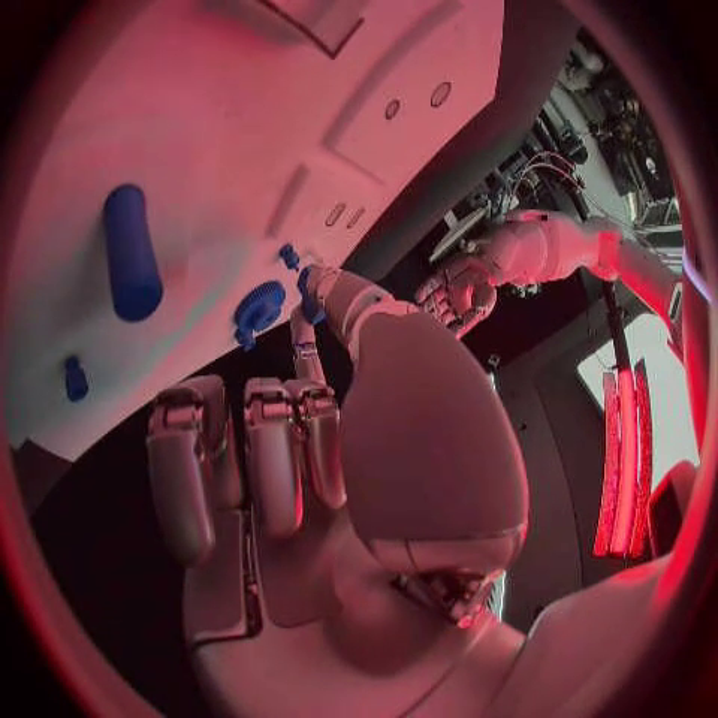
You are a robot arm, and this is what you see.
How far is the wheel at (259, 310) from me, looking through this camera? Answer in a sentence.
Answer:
The depth at the wheel at (259, 310) is 191 millimeters.
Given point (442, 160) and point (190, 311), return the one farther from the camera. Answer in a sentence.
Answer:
Between point (442, 160) and point (190, 311), the greater distance from the camera belongs to point (442, 160).
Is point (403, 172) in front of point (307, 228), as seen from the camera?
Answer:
nope
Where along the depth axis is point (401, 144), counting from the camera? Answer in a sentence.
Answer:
The depth at point (401, 144) is 132 millimeters.
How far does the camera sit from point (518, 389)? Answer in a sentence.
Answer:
Looking through the camera, point (518, 389) is about 1893 millimeters away.
